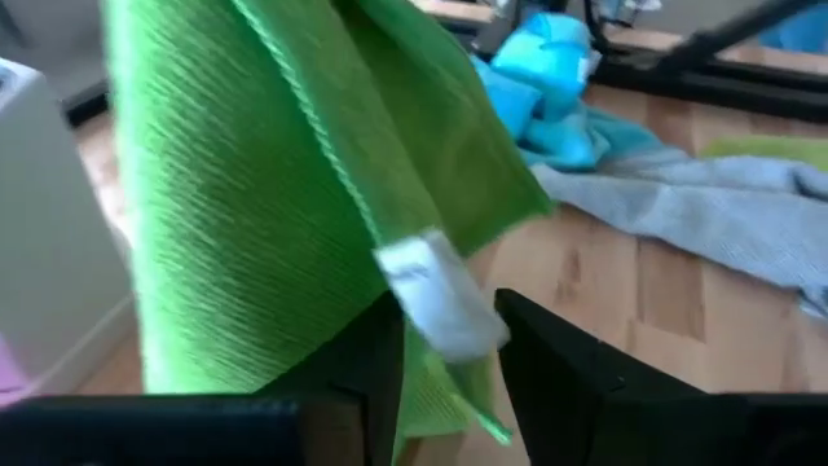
to line up with the gripper, the towel located at <251, 174> should go in the frame to the right.
Shifting the small white label located at <458, 322> onto where the towel located at <251, 174> is means going, along the camera's axes, 44 mm left, 30 mm up and 13 mm forward.
